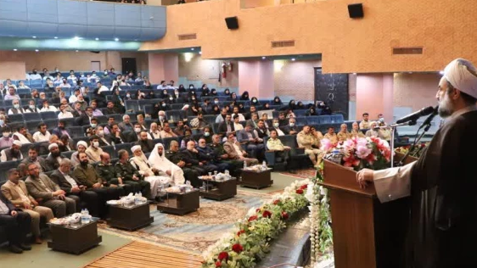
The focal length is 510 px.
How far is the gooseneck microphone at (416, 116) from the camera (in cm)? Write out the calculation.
Edges: (396, 124), (437, 110)
Real span across the view ≈ 21.6 cm
Span in pixels = sqrt((437 - 396)^2 + (124 - 110)^2) = 43 px
Distance = focal length * real span / span in pixels = 510 * 21.6 / 43 = 256.2 cm
